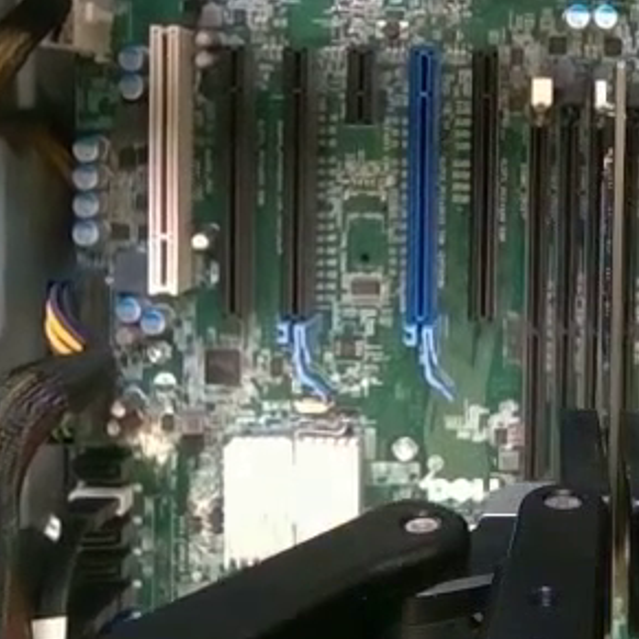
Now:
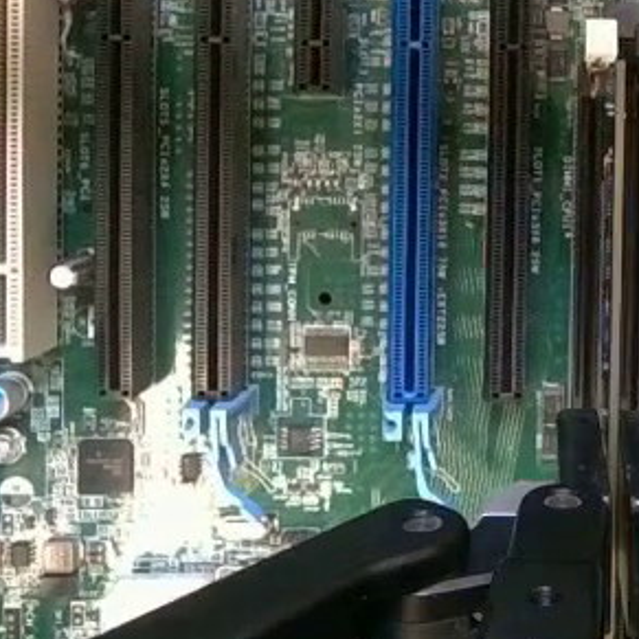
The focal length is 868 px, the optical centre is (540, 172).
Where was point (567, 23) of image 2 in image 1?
[523, 77]
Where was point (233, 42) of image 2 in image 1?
[308, 92]
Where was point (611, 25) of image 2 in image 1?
[548, 82]
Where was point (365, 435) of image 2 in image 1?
[391, 346]
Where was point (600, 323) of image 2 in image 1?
[544, 273]
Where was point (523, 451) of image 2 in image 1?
[494, 356]
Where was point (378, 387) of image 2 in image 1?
[400, 315]
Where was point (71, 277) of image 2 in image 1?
[205, 241]
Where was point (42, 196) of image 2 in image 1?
[186, 190]
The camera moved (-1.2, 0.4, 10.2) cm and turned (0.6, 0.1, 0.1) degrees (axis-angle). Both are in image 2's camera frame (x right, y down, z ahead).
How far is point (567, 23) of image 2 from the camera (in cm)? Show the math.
In image 1: (523, 77)
Lens distortion: small
With the camera's turn undone = (523, 77) rotated by (-0.6, -0.1, -0.1) degrees = (521, 86)
Disparity in y = 86 - 23 = 63 px
Pixels from centre = 86 - 172 = -86 px
Depth = (focal length * move down - pixels from centre * move ahead) / disparity = (868 * 0.4 - (-86) * 10.2) / 63 = (347.2 - (-877.2)) / 63 = 1224.4 / 63 = 19.4 cm
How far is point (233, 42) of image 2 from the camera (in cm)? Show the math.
In image 1: (308, 92)
Lens distortion: small
With the camera's turn undone = (308, 92) rotated by (-0.6, -0.1, -0.1) degrees = (306, 102)
Disparity in x = 306 - 233 = 73 px
Pixels from centre = 306 - 540 = -234 px
Depth = (focal length * move right - pixels from centre * move ahead) / disparity = (868 * (-1.2) - (-234) * 10.2) / 73 = (-1041.6 - (-2386.8)) / 73 = 1345.2 / 73 = 18.4 cm
